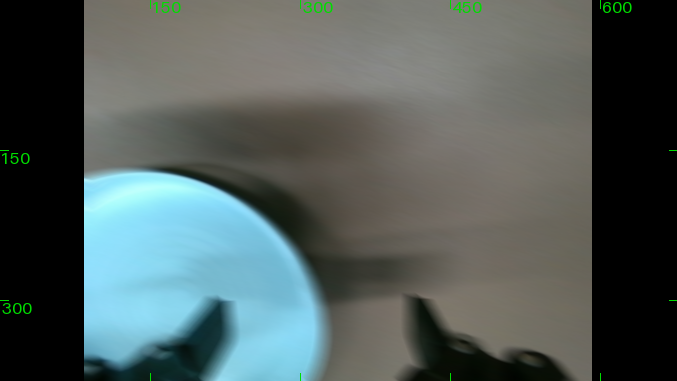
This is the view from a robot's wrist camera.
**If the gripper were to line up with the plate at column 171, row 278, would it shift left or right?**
Left

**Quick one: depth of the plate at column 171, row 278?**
18.8 centimeters

